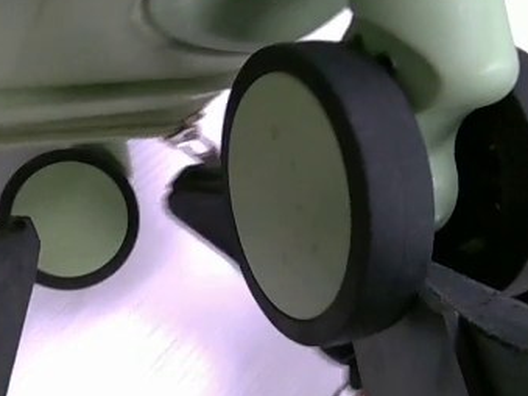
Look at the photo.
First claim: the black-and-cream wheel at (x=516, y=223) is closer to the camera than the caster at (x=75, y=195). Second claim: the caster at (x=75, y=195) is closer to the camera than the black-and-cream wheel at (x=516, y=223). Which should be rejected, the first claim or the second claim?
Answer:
the second claim
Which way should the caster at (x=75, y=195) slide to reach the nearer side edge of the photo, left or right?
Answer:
left
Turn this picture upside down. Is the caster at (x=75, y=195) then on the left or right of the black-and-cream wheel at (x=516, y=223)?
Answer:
right
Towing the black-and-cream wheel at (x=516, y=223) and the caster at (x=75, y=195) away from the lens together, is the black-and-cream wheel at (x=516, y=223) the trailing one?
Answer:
yes
